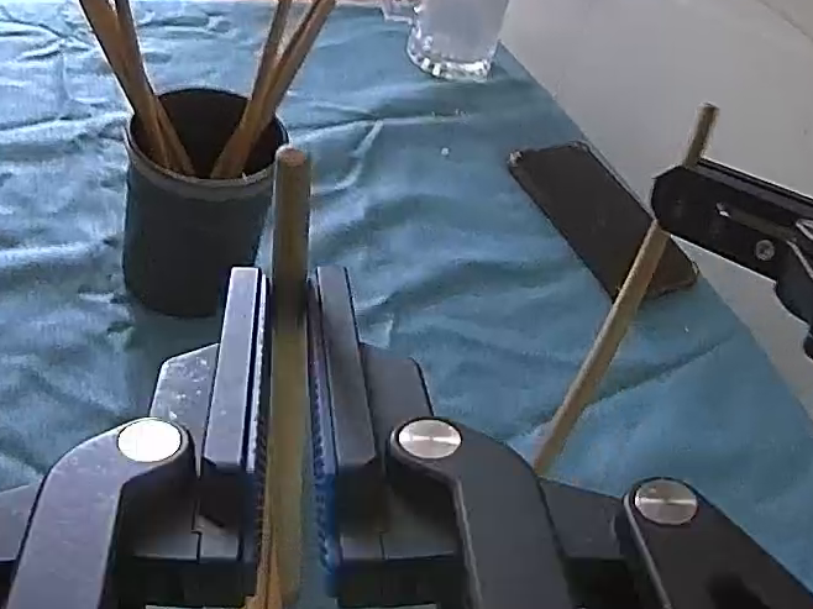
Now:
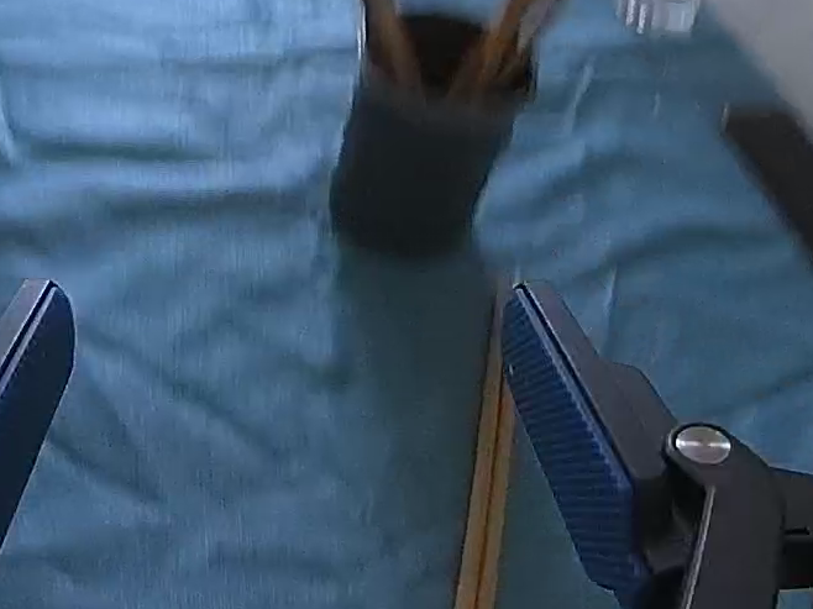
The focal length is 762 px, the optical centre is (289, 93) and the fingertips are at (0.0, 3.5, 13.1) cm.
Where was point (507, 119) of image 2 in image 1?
[269, 185]
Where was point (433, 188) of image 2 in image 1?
[207, 251]
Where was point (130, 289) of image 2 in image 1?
out of view
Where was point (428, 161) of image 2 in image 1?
[201, 228]
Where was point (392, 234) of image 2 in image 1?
[172, 296]
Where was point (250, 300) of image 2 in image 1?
[53, 361]
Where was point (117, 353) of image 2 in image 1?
out of view
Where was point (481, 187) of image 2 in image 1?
[254, 246]
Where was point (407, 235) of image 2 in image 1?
[186, 296]
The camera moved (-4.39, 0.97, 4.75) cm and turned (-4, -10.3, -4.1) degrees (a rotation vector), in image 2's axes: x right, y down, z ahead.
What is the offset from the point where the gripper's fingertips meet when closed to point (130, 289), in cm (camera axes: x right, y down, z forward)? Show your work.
Same point in image 1: out of view, so can't triangulate
Depth ≈ 32.9 cm
Right of the camera ≈ -7.2 cm
Down from the camera ≈ 8.8 cm
From the fingertips = (right, down, depth) − fingertips = (-7.2, 8.8, 32.9) − (0.0, 3.5, 13.1) = (-7.2, 5.3, 19.8) cm
Between the fingers? no
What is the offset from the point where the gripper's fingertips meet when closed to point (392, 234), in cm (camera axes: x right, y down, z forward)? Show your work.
Same point in image 1: (172, 296)
Lens distortion: too large to triangulate
Depth ≈ 35.4 cm
Right of the camera ≈ 4.8 cm
Down from the camera ≈ 6.7 cm
From the fingertips = (right, down, depth) − fingertips = (4.8, 6.7, 35.4) − (0.0, 3.5, 13.1) = (4.8, 3.2, 22.3) cm
Between the fingers? no
